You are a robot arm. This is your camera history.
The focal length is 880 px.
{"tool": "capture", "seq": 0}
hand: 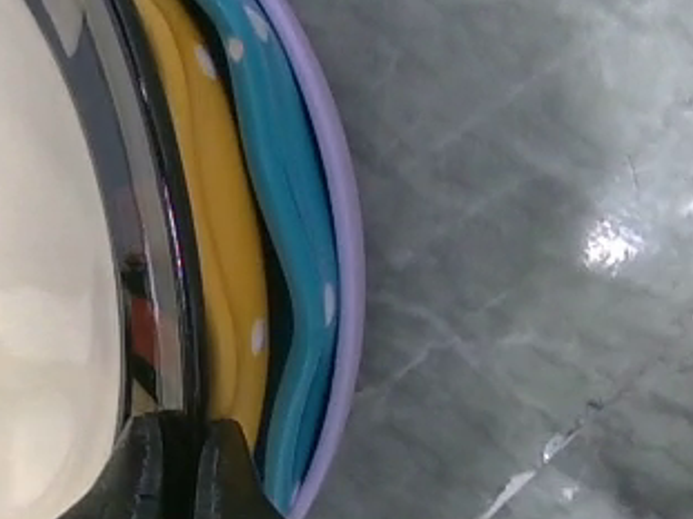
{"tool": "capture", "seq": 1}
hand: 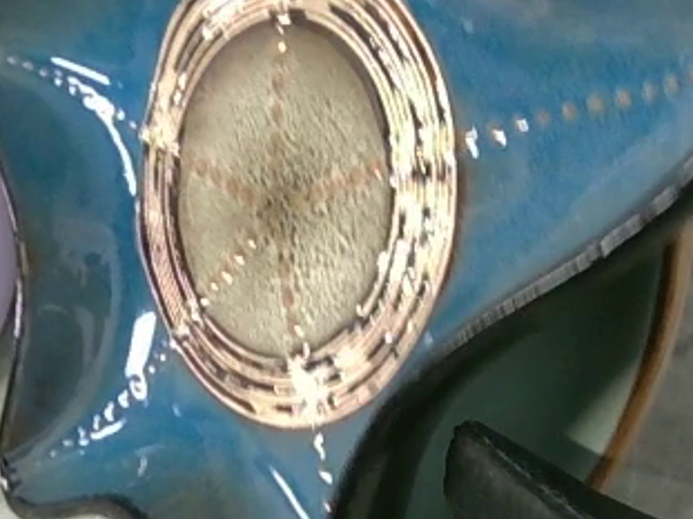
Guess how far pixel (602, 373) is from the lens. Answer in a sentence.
It's about 14.5 cm away.
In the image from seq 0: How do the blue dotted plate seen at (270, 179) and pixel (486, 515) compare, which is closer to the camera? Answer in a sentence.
It's the blue dotted plate seen at (270, 179).
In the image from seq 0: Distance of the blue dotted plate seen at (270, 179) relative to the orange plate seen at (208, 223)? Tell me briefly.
roughly 1.5 cm
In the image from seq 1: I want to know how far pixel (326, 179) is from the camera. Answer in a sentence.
It's roughly 18.5 cm from the lens.
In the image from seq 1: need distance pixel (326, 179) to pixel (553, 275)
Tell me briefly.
Roughly 7.8 cm in a straight line.
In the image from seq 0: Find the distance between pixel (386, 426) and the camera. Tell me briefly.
20.2 cm.
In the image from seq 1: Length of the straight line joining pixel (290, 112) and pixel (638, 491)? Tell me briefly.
approx 10.8 cm
